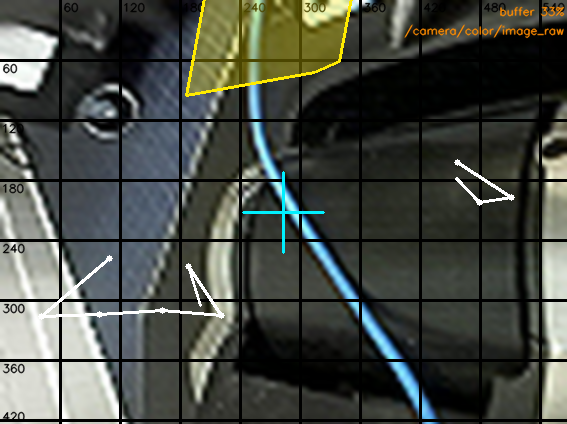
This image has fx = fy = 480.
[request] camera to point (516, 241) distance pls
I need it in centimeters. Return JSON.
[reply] {"answer_cm": 12.9}
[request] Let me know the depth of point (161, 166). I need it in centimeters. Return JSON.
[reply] {"answer_cm": 107.9}
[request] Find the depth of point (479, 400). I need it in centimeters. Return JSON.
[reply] {"answer_cm": 14.7}
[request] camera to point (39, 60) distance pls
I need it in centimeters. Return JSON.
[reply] {"answer_cm": 100.8}
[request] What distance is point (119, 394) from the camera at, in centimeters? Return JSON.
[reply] {"answer_cm": 107.1}
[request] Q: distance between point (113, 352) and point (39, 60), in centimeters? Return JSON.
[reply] {"answer_cm": 64.0}
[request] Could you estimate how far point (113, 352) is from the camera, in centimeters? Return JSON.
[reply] {"answer_cm": 111.6}
